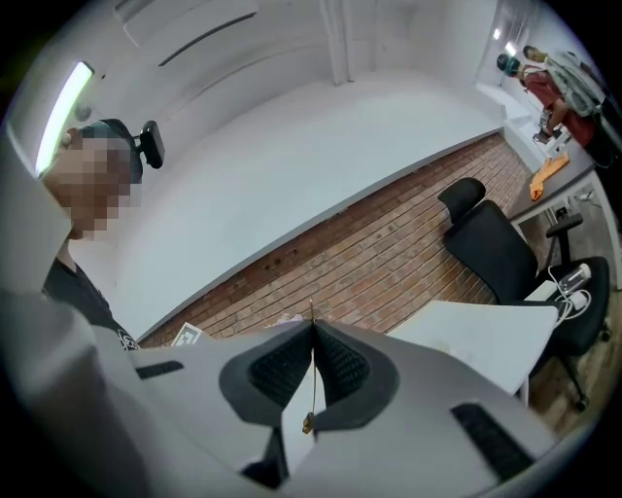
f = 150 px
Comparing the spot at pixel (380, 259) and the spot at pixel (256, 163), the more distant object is the spot at pixel (256, 163).
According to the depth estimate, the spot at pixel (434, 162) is 86 cm from the camera.
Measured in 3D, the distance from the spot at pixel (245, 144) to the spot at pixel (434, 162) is 158 cm.
